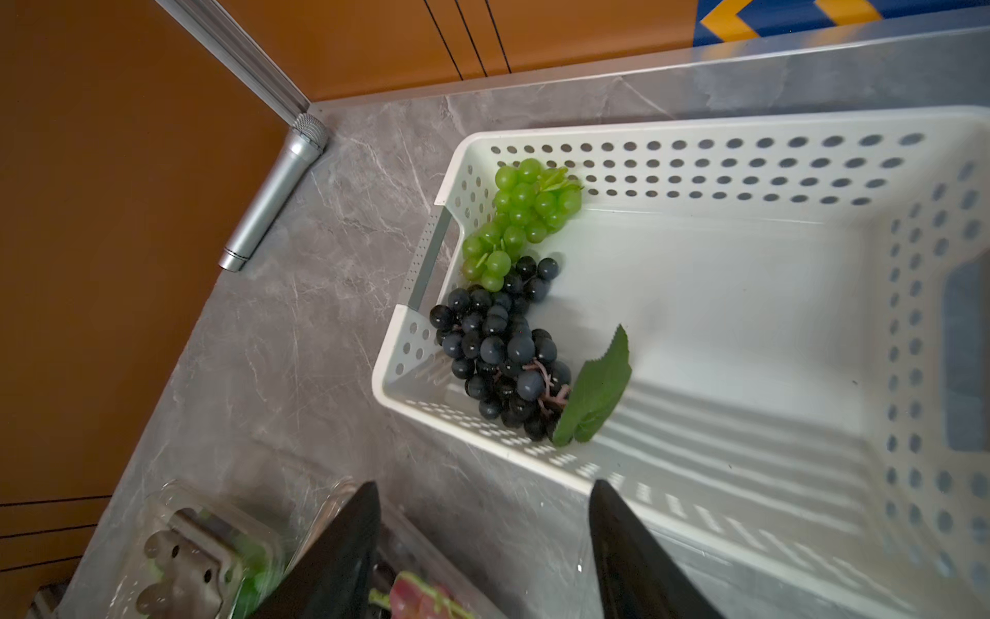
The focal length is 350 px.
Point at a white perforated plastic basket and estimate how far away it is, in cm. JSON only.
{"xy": [768, 241], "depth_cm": 24.9}
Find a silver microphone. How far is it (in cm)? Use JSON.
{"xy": [304, 145], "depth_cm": 48.5}
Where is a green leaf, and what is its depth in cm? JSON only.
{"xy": [596, 390], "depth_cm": 20.4}
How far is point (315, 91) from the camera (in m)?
0.600
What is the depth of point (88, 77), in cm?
41.2
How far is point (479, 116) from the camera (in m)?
0.413
